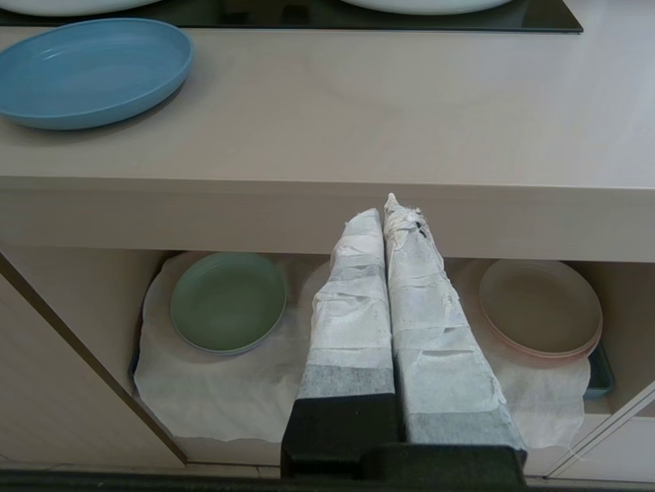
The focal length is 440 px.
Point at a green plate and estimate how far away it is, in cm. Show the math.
Pixel: (228, 303)
Edge pixels: (170, 299), (285, 305)
Span in the image = √((285 − 170)² + (305 − 299)²) = 115 px
Real span ≈ 19.3 cm
Depth = focal length × real span / span in the image = 440 × 19.3 / 115 = 73.8 cm
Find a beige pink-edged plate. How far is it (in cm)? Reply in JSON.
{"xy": [539, 308], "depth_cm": 72.3}
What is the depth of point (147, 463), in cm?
94.1
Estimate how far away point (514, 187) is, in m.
0.329
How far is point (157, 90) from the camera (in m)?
0.383
